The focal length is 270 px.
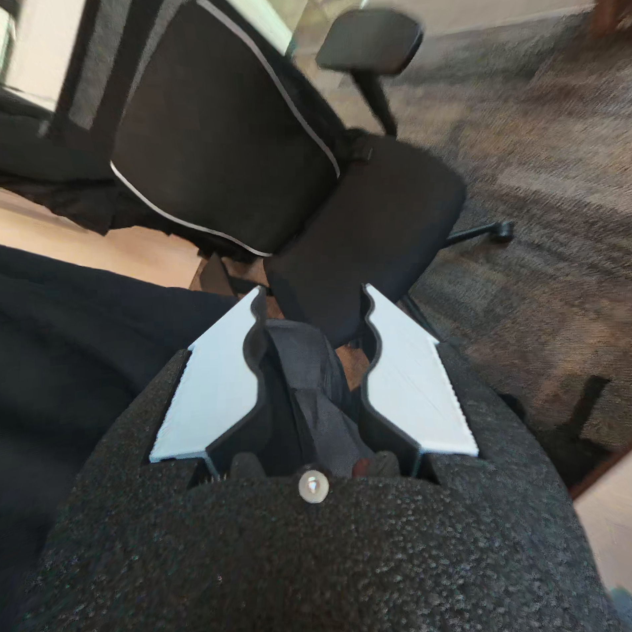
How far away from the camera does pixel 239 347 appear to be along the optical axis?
0.092 metres

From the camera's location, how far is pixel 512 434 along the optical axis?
0.215 feet

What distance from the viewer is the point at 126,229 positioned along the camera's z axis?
187.8cm

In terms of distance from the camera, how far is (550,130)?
0.812m

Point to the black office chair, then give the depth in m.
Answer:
[359,217], 0.658 m

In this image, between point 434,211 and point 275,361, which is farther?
point 434,211

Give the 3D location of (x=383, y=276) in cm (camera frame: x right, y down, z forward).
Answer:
(15.1, -8.9, 59.7)

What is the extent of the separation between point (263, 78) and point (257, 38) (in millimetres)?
107

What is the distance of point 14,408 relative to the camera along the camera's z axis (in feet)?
0.735

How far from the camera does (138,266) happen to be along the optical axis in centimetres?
205.1

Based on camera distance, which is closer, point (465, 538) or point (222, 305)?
point (465, 538)

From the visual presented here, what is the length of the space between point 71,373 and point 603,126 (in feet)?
4.167

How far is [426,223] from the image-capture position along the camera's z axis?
550 millimetres

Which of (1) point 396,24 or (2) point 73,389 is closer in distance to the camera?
(2) point 73,389

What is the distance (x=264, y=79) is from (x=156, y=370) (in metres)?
0.598

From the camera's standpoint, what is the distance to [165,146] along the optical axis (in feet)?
1.833

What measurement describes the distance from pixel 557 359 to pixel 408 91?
1.225 m

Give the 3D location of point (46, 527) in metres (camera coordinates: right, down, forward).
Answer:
(-0.122, 0.096, 0.122)
